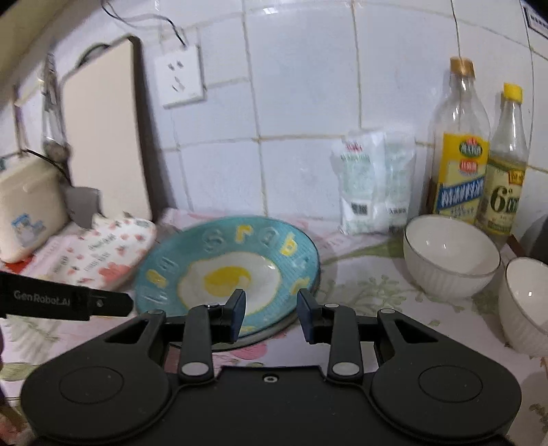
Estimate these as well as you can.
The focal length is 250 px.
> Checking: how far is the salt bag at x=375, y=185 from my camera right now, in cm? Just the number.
31.2
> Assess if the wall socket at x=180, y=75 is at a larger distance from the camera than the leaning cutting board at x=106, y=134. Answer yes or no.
no
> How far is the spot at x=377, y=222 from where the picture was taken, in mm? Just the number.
323
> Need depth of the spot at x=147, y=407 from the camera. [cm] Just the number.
4.1
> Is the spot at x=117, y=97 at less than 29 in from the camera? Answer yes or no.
yes
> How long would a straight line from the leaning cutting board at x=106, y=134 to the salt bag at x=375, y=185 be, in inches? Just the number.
18.6
